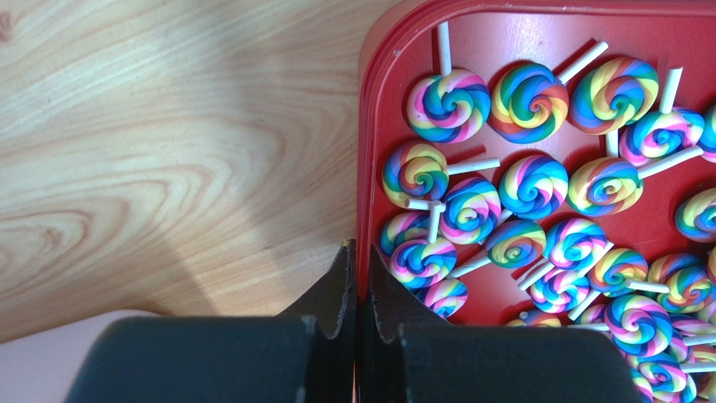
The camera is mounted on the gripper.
<question>Say whether the point at (318,205) is located less than 10 centimeters from the camera that shot this.
(A) Yes
(B) No</question>
<answer>B</answer>
<question>Say which is nearer to the lens: the point at (483,186) or the point at (314,273).
(A) the point at (314,273)
(B) the point at (483,186)</question>
<answer>B</answer>
<question>i need the depth for the point at (250,226)
(A) 27.7 centimeters
(B) 15.1 centimeters</question>
<answer>B</answer>
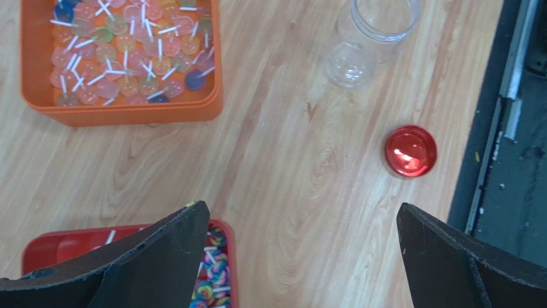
<question>Say whether the point at (365,257) is located less than 58 centimeters from the camera that shot this.
(A) Yes
(B) No</question>
<answer>A</answer>
<question>Say which is nearer to the lens: the point at (323,115) or the point at (111,111).
(A) the point at (323,115)
(B) the point at (111,111)</question>
<answer>B</answer>
<question>i need the depth for the point at (217,4)
(A) 39.2 centimeters
(B) 20.7 centimeters</question>
<answer>A</answer>
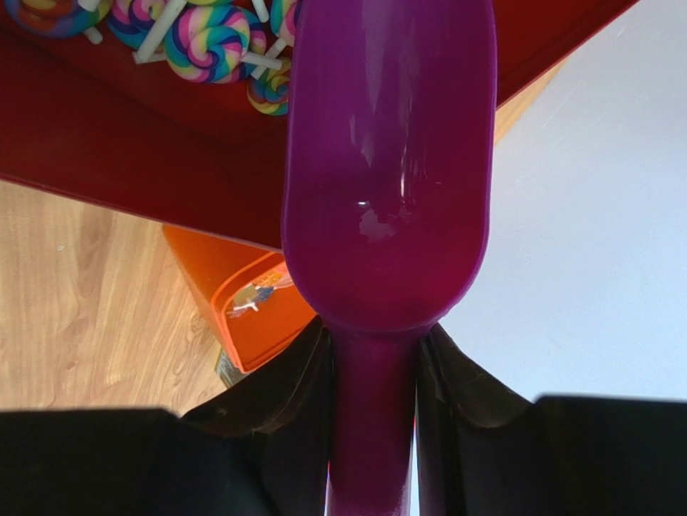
<question>Say whether the point at (635,350) is located less than 100 centimeters from the camera that shot this.
(A) No
(B) Yes</question>
<answer>B</answer>
<question>Say which is nearer to the lens: the point at (610,221) or the point at (365,180).
(A) the point at (610,221)
(B) the point at (365,180)</question>
<answer>B</answer>
<question>i need the depth for the point at (388,421)
(A) 6.9 centimeters
(B) 12.3 centimeters</question>
<answer>B</answer>
